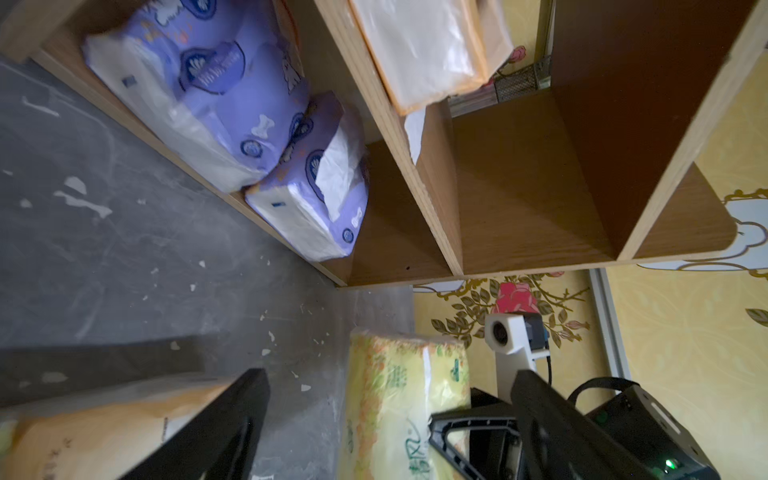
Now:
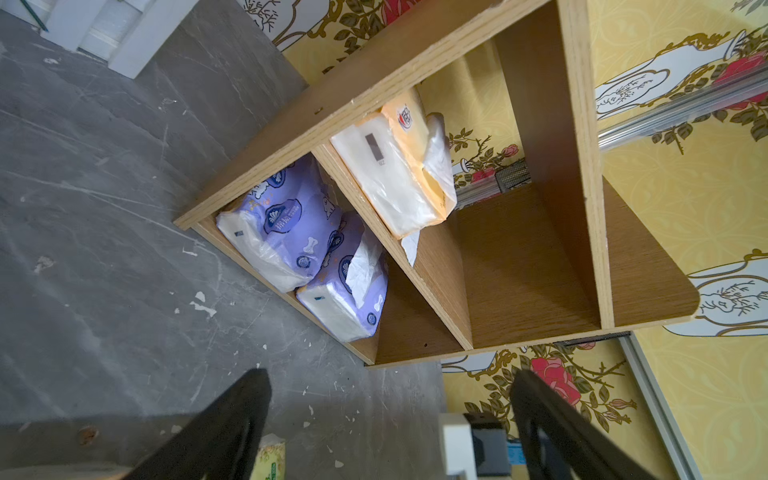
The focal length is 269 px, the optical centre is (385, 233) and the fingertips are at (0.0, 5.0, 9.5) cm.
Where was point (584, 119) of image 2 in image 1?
out of view
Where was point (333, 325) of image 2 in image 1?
[297, 240]
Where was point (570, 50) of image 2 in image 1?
out of view
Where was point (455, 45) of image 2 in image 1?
out of view
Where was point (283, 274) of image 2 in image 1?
[219, 162]
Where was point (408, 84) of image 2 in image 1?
out of view
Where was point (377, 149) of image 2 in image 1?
out of view
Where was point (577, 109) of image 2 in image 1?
out of view
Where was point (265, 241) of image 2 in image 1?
[180, 102]
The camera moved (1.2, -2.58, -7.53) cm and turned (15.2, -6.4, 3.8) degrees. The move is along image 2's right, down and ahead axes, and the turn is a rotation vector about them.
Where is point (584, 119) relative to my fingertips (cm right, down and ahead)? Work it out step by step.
Same point in image 1: out of view, so can't triangulate
Depth ≈ 15.2 cm
Right of the camera ≈ 11.2 cm
Down from the camera ≈ -6.0 cm
From the fingertips = (right, down, depth) - fingertips = (11.2, -6.0, 15.2) - (0.0, 5.0, 9.5) = (11.2, -11.0, 5.7) cm
Between the fingers? no
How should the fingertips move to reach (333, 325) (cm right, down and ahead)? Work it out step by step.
Same point in image 1: (297, 240)
Lens distortion: small
With the camera's turn undone = (297, 240) rotated by (-15.2, 6.4, -3.8) degrees = (329, 317)
Shift in y = 317 - 325 = -8 px, too small to triangulate
Depth ≈ 33.0 cm
Right of the camera ≈ -6.5 cm
Down from the camera ≈ 10.6 cm
From the fingertips = (right, down, depth) - fingertips = (-6.5, 10.6, 33.0) - (0.0, 5.0, 9.5) = (-6.5, 5.6, 23.5) cm
Between the fingers? no
